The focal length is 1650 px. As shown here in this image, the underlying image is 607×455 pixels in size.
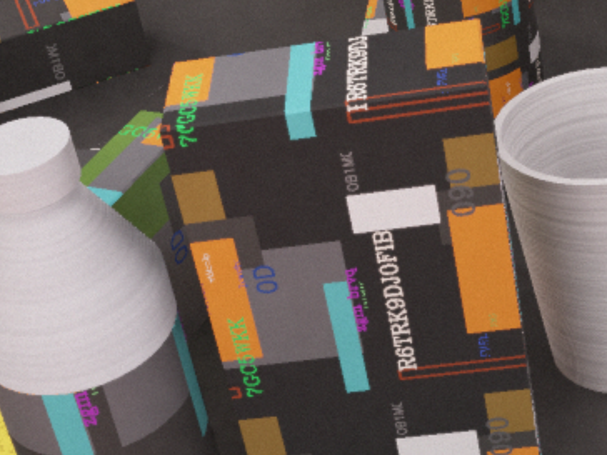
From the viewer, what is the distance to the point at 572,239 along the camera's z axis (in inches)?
21.09

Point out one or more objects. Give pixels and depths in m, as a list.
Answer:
- bottle (95, 384): 0.476 m

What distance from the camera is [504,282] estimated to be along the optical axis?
475mm

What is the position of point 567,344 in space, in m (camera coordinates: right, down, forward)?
(0.092, 0.040, 0.575)

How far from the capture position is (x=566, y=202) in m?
0.526

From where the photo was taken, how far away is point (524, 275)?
644 millimetres

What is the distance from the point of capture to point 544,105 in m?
0.573

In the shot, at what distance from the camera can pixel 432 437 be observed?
0.510 m

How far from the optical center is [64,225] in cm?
46.5

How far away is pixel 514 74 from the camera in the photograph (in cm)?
66.0

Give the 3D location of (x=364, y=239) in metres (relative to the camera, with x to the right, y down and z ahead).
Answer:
(0.017, 0.003, 0.468)
